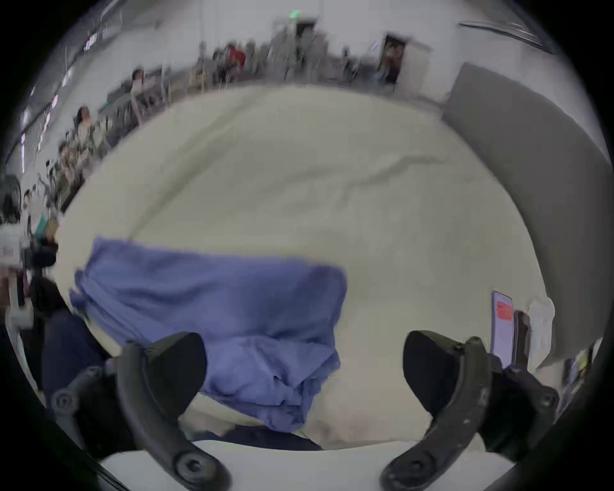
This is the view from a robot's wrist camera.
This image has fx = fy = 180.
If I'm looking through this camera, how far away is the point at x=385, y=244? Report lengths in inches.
11.1 inches
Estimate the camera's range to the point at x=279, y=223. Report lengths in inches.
12.0 inches
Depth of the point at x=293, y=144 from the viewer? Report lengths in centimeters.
45.6 centimeters
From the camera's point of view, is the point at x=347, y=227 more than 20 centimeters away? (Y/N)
Y
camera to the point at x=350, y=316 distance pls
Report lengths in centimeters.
22.4 centimeters
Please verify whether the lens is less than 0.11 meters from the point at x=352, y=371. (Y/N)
N
